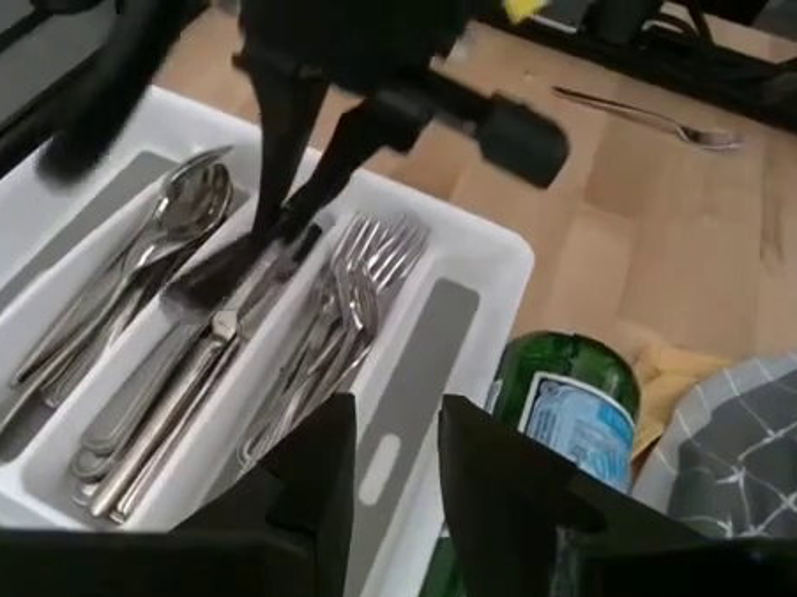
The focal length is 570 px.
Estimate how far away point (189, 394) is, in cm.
31.4
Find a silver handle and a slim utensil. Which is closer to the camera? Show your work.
Silver handle: at (193, 370), depth ≈ 32.0 cm
Slim utensil: at (713, 140), depth ≈ 52.4 cm
Depths: 32.0 < 52.4
Answer: silver handle
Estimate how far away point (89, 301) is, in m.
0.339
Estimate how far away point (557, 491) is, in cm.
6.5
